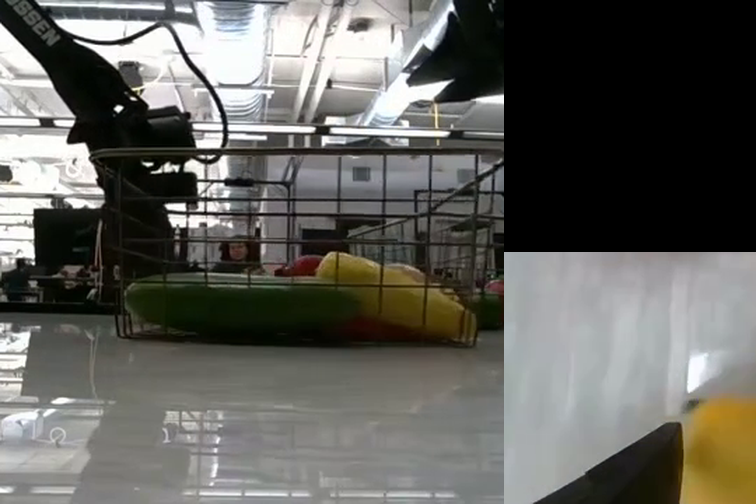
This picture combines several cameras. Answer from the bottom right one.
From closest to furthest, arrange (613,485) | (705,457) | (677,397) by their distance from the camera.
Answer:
(613,485)
(705,457)
(677,397)

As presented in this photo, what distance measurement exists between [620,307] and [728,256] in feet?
0.149

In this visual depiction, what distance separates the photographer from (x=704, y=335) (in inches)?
6.04

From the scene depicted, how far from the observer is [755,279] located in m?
0.149

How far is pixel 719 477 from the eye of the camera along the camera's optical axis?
12.7 cm

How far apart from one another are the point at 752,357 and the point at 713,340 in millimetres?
16

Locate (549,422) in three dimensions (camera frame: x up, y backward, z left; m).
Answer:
(-0.016, -0.169, 0.029)

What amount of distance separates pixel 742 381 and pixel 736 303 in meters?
0.029

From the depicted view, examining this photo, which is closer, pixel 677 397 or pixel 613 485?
pixel 613 485

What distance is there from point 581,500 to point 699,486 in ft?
0.226

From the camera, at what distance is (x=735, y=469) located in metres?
0.126

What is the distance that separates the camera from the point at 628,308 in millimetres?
162

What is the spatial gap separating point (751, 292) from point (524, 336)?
8.8 cm

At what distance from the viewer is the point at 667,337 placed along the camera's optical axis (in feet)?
0.516

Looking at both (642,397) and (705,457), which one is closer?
(705,457)

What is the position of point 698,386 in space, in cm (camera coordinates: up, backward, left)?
(-0.3, -15.3, -2.5)

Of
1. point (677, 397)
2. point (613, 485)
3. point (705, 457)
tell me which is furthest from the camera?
point (677, 397)

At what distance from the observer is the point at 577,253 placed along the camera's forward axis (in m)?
0.169

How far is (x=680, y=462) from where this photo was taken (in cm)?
10.2

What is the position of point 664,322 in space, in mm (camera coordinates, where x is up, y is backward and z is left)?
(21, -158, -13)

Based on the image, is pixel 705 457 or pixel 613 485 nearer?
pixel 613 485

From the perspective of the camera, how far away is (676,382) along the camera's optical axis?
15.6 cm

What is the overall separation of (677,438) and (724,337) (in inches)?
2.55
